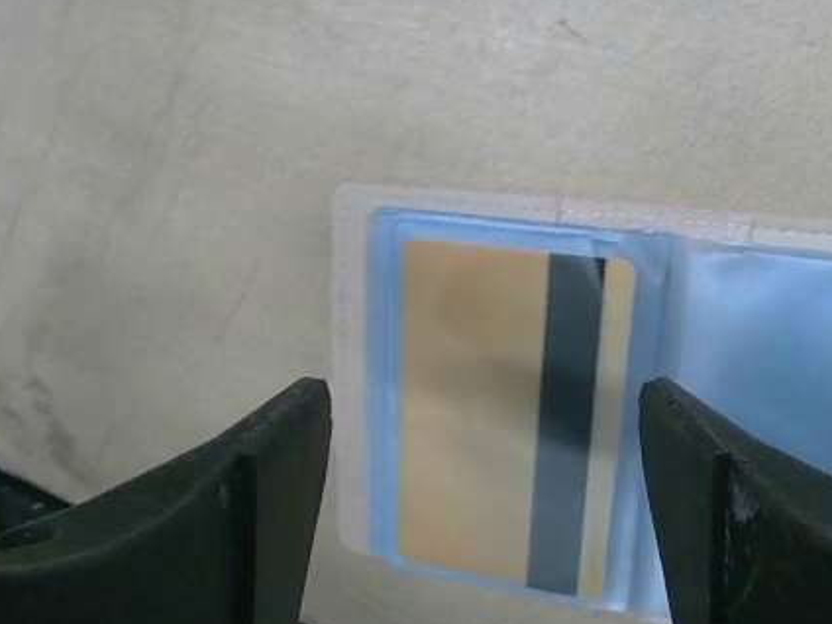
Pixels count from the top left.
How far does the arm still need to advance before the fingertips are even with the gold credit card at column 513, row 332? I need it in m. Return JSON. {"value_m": 0.034}
